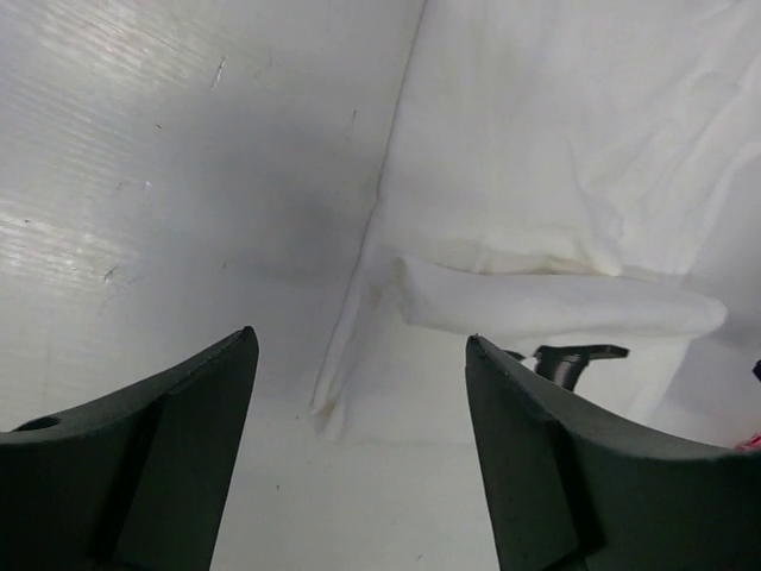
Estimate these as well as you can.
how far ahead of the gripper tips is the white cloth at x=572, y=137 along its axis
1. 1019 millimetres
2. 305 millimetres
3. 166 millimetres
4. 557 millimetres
3. 166 millimetres
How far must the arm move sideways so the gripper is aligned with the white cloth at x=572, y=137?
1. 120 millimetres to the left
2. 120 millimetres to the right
2. 120 millimetres to the right
